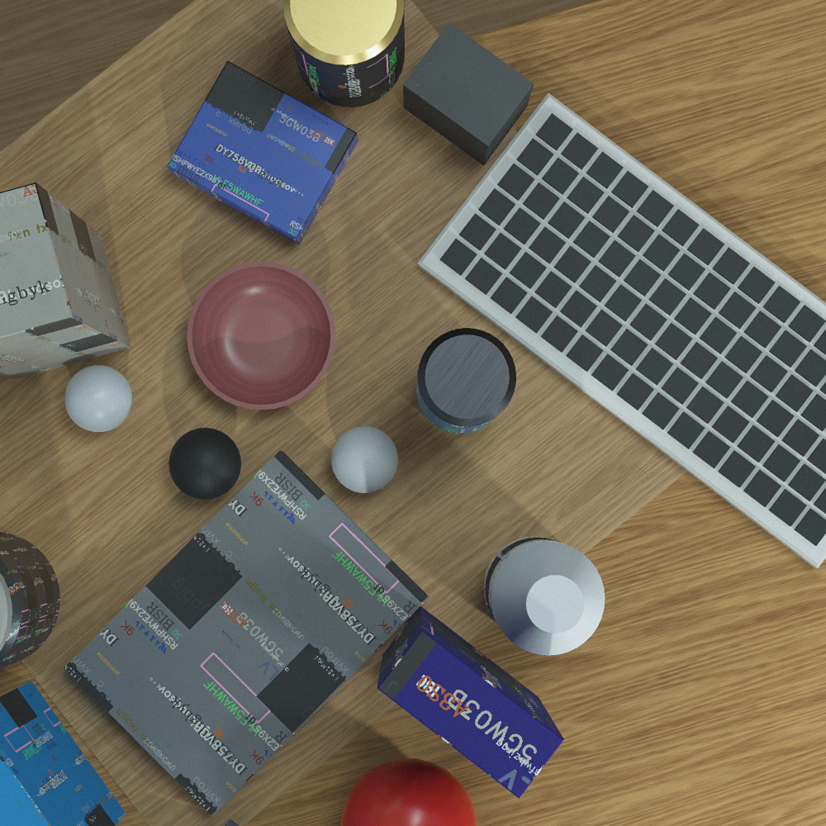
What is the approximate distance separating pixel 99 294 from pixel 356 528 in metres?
0.204

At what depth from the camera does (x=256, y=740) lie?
1095mm

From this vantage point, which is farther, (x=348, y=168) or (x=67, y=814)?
(x=348, y=168)

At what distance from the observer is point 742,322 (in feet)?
3.628

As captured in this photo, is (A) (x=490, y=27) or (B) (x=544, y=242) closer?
(B) (x=544, y=242)

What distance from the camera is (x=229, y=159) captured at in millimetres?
1098

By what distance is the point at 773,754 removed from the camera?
1113mm

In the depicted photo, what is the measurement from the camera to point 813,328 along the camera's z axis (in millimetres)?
1106

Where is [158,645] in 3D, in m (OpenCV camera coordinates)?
(-0.151, 0.138, 1.097)

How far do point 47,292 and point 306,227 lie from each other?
22.5 cm

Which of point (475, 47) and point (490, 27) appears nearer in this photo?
point (475, 47)

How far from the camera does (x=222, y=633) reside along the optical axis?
3.599ft

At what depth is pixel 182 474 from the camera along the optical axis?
42.54 inches

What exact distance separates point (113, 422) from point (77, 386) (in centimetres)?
3.0

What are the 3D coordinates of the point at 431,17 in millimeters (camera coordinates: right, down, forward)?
(18, -374, 1749)

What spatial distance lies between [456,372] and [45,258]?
0.223 meters

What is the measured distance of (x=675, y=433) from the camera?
110.3 centimetres

